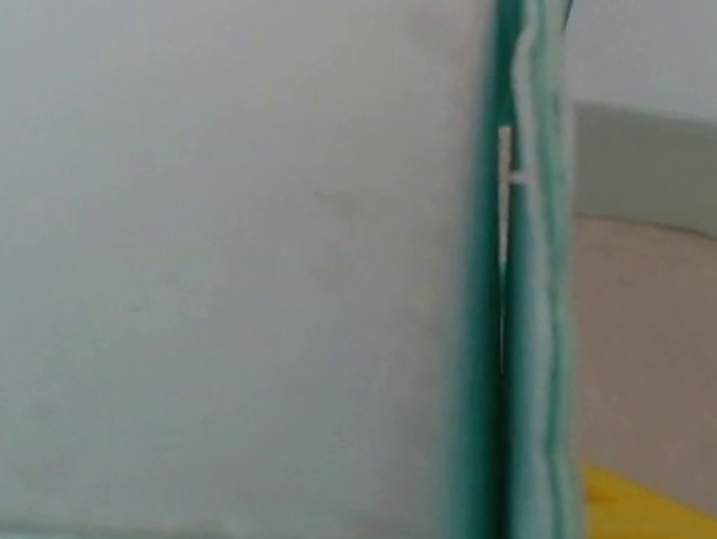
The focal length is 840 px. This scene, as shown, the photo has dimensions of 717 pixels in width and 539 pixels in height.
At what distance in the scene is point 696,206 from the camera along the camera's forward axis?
0.486 feet

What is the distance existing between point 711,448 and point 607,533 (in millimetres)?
83

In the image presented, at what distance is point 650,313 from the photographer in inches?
6.12

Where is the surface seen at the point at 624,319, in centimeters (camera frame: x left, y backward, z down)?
(-5.1, -15.7, 1.0)

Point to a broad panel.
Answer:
(126, 221)

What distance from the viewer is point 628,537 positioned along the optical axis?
7.0 cm

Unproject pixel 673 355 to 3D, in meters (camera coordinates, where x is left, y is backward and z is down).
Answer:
(-0.059, -0.151, 0.016)

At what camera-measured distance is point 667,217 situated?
0.156 metres

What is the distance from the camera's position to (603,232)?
165 mm

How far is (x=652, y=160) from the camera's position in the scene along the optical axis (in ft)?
0.456

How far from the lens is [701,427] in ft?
0.477

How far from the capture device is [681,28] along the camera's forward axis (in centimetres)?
13.0
